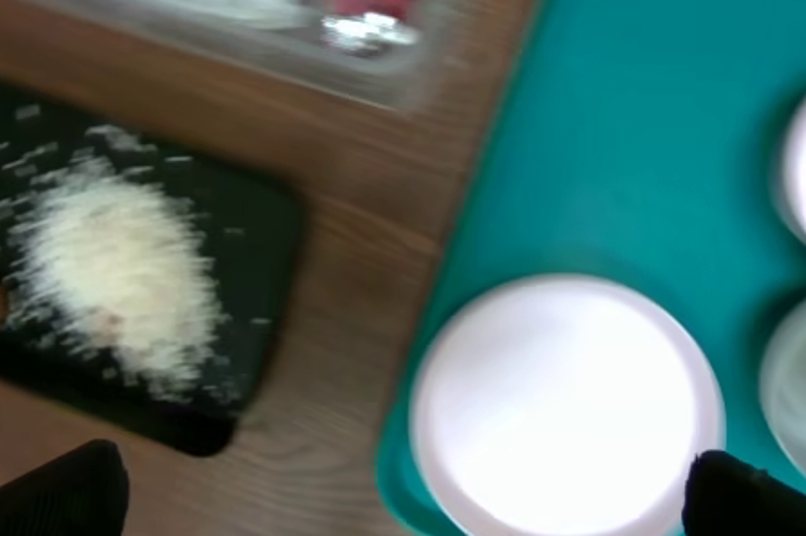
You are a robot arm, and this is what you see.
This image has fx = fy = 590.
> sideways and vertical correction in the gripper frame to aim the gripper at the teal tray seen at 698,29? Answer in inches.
Right: 6.9 inches, up: 1.8 inches
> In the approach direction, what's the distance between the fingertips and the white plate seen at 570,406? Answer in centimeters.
23.0 centimeters
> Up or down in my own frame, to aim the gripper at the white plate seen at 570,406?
Down
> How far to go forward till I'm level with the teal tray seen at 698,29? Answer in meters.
0.308 meters
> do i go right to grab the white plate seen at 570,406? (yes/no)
Yes
